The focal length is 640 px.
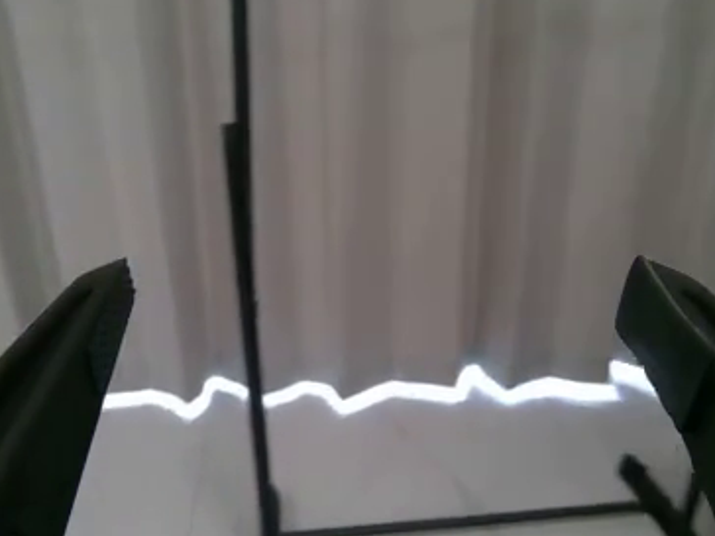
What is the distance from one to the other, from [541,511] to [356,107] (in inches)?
32.90

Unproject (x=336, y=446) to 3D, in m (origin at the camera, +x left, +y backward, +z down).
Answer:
(0.046, -1.346, 0.380)

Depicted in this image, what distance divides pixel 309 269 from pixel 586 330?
2.072ft

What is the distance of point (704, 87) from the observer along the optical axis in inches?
50.94

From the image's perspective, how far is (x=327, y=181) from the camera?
130.0cm

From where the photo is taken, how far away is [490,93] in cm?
127.2

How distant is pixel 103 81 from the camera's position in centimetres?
114.1

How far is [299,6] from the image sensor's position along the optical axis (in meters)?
1.163

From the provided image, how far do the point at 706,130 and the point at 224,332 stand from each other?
1088mm

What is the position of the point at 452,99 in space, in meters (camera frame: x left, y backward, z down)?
(-0.179, -1.253, -0.321)

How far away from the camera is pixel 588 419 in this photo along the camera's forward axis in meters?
1.442

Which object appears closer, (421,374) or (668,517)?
(668,517)

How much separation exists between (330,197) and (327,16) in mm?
340

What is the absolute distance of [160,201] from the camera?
49.14 inches

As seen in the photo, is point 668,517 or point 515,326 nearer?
point 668,517

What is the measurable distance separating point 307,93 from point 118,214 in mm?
439

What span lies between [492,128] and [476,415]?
2.055ft

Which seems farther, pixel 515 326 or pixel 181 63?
pixel 515 326

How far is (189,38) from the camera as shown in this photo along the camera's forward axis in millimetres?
1162

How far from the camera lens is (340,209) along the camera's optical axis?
1323mm

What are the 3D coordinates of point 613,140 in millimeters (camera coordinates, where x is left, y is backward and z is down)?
(-495, -1283, -246)
